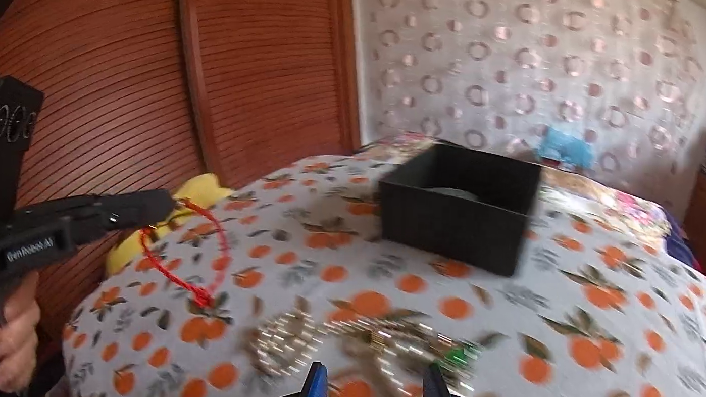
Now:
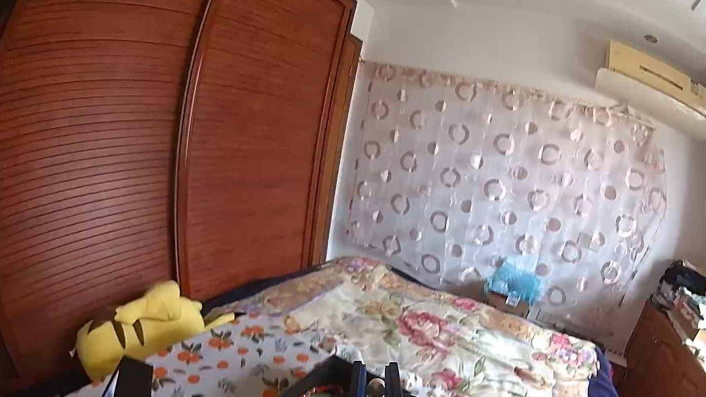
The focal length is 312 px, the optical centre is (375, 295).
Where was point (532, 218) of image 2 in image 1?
[571, 85]
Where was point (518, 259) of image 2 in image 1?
[564, 126]
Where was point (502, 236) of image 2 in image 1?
[544, 104]
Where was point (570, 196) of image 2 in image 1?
[606, 62]
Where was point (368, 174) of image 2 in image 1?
[390, 62]
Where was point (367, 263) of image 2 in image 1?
[412, 138]
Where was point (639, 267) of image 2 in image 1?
[686, 135]
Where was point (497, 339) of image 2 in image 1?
[565, 195]
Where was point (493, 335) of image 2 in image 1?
[559, 192]
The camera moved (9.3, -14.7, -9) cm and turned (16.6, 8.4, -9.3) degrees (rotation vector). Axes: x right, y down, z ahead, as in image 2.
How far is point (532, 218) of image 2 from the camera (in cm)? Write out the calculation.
Match in image 1: (571, 85)
Lens distortion: too large to triangulate
Depth ≈ 184.3 cm
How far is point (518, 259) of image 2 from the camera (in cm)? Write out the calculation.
Match in image 1: (564, 126)
Lens distortion: too large to triangulate
Depth ≈ 197.5 cm
